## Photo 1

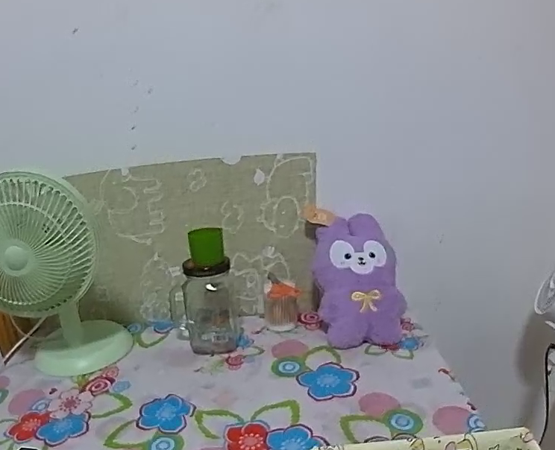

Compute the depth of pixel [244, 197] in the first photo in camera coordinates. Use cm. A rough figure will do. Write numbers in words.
Seventy-seven centimetres

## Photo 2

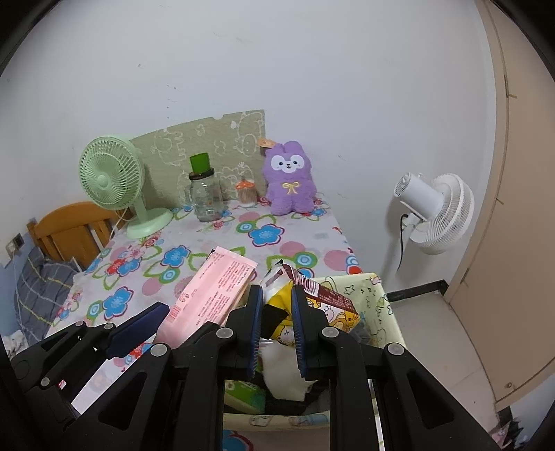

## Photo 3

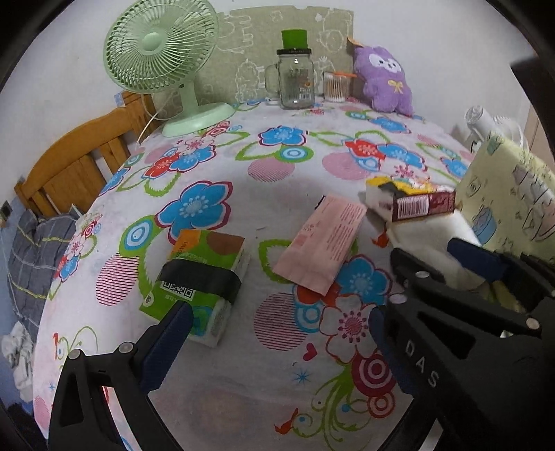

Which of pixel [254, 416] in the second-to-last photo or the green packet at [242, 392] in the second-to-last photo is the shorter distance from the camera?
Pixel [254, 416] in the second-to-last photo

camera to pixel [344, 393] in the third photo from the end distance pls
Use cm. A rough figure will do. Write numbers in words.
Fifty-six centimetres

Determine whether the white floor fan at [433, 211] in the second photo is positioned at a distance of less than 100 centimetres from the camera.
Yep

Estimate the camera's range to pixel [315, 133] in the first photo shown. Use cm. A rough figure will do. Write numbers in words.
Seventy-six centimetres

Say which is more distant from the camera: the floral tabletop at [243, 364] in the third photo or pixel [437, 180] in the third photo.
Pixel [437, 180] in the third photo

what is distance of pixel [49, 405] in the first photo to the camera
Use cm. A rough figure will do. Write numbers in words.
Fifty-four centimetres

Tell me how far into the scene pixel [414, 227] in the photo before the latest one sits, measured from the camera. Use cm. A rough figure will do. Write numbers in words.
Sixty-one centimetres

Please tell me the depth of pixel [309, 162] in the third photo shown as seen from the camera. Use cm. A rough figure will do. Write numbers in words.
Twenty-three centimetres

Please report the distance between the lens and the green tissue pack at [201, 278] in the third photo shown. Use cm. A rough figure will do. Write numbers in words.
Twelve centimetres

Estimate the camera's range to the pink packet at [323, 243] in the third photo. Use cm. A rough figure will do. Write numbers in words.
Fifteen centimetres

